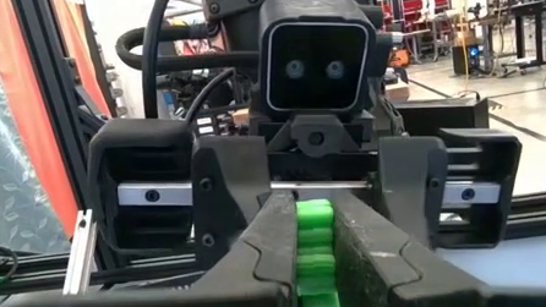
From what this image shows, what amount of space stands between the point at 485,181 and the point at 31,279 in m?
0.59

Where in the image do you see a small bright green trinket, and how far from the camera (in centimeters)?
(314, 252), 9.5 centimeters

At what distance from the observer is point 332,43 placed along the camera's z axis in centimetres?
17.2

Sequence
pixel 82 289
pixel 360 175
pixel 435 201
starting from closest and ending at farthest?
pixel 435 201
pixel 360 175
pixel 82 289

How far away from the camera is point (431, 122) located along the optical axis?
2.21m

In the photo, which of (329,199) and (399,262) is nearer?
(399,262)

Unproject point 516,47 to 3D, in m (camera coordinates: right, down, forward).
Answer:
(2.878, -1.262, 4.659)

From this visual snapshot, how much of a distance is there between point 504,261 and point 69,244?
2.46m

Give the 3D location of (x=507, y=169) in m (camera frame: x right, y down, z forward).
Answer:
(0.108, 0.007, 0.183)

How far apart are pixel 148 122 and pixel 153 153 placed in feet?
0.04

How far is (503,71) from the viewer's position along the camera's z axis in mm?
4692

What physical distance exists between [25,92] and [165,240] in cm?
251.1

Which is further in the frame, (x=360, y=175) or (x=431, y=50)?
(x=431, y=50)

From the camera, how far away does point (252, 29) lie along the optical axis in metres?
0.23

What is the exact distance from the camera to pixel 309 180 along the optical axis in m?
0.18

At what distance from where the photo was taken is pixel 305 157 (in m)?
0.18

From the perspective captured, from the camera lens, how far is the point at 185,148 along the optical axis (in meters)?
0.17

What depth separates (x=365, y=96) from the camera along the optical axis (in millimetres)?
189
